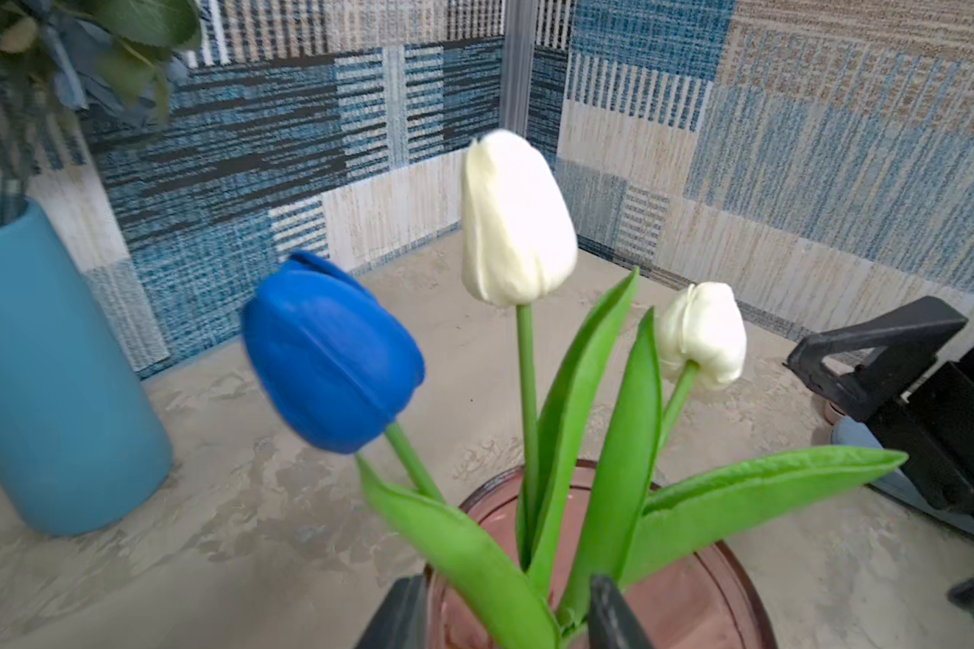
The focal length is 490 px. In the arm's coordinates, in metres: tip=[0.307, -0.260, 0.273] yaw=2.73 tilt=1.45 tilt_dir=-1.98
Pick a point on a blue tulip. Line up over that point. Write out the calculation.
Blue tulip: pixel (339, 364)
Going straight down, the gripper lands: below the picture
Offset right in the picture ≈ -0.037 m
Offset up in the picture ≈ 0.036 m
Picture right, in the arm's axes = (cos(yaw), sin(yaw)) = (cos(2.73), sin(2.73)) = (-0.916, 0.400)
Picture up, in the arm's axes = (-sin(yaw), cos(yaw)) = (-0.400, -0.916)
Move = offset right × picture right + offset up × picture up = -0.037 × (-0.916, 0.400) + 0.036 × (-0.400, -0.916) = (0.019, -0.048) m
New position = tip + move = (0.307, -0.260) + (0.019, -0.048) = (0.326, -0.308) m
Length of the move = √(0.019² + (-0.048)²) = 0.052 m
Lined up before the move (within 0.02 m)? 0.052 ≥ 0.02, so no
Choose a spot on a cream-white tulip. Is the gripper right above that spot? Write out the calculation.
Cream-white tulip: pixel (521, 238)
Going straight down, the gripper lands: below the picture
Offset right in the picture ≈ 0.004 m
Offset up in the picture ≈ 0.067 m
Picture right, in the arm's axes = (cos(yaw), sin(yaw)) = (cos(2.73), sin(2.73)) = (-0.916, 0.400)
Picture up, in the arm's axes = (-sin(yaw), cos(yaw)) = (-0.400, -0.916)
Move = offset right × picture right + offset up × picture up = 0.004 × (-0.916, 0.400) + 0.067 × (-0.400, -0.916) = (-0.030, -0.060) m
New position = tip + move = (0.307, -0.260) + (-0.030, -0.060) = (0.277, -0.320) m
Length of the move = √((-0.030)² + (-0.060)²) = 0.067 m
Lined up (within 0.02 m)? 0.067 ≥ 0.02, so no
